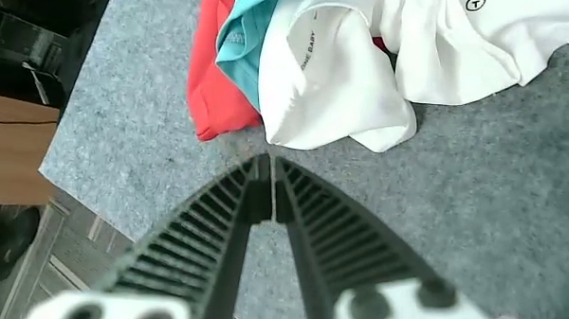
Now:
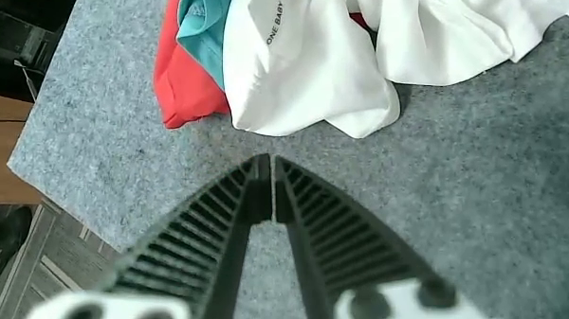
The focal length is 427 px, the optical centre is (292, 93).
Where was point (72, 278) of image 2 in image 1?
[80, 278]
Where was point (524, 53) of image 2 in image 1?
[531, 78]
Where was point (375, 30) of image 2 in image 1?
[394, 53]
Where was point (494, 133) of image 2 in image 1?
[503, 149]
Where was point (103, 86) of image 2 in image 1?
[133, 98]
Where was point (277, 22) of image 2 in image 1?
[310, 50]
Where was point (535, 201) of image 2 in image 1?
[539, 211]
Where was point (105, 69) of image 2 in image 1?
[134, 81]
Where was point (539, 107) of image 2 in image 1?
[543, 126]
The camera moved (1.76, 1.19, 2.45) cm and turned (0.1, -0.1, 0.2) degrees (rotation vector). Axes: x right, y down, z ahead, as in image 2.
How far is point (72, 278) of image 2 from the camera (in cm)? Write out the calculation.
Same point in image 1: (80, 278)
Lens distortion: small
Corrected for the turn = (80, 278) rotated by (-0.1, 0.1, -0.2) degrees = (81, 279)
Shift in x = 81 - 72 = 9 px, too small to triangulate
Depth by eye: about 121.9 cm
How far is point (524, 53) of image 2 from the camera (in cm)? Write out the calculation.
Same point in image 1: (531, 78)
Lens distortion: small
Corrected for the turn = (531, 78) rotated by (-0.1, 0.1, -0.2) degrees = (532, 78)
Shift in y = 78 - 53 = 25 px
Pixels from centre = 78 - 93 = -15 px
Depth = (focal length * move down - pixels from centre * move ahead) / shift = (427 * 1.19 - (-15) * 2.45) / 25 = (508.13 - (-36.75)) / 25 = 544.88 / 25 = 21.8 cm
